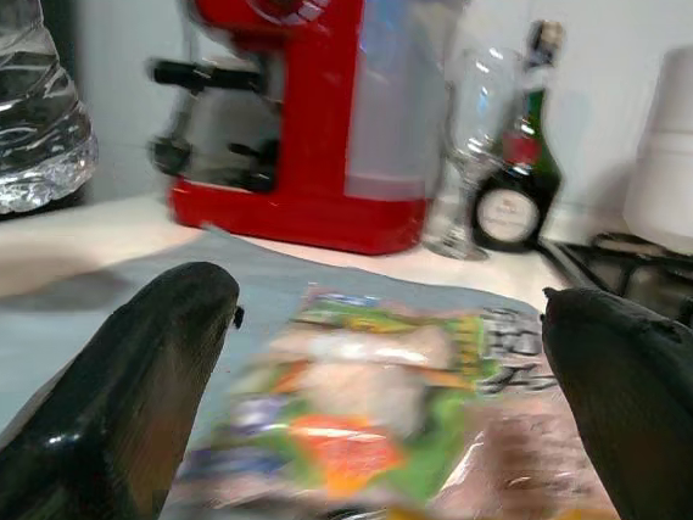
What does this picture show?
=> It shows a kitchen counter with a red coffee machine, a glass and a dark bottle at the back, and blurry plastic packaging on a grey-blue surface between two black gripper fingers.
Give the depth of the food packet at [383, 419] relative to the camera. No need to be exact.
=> 156 mm
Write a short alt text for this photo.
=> Two dark gripper fingers reach toward colourful plastic packaging on a kitchen counter.
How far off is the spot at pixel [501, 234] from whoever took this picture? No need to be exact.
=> 538 mm
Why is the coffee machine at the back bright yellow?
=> The coffee machine isn't yellow; it is red.
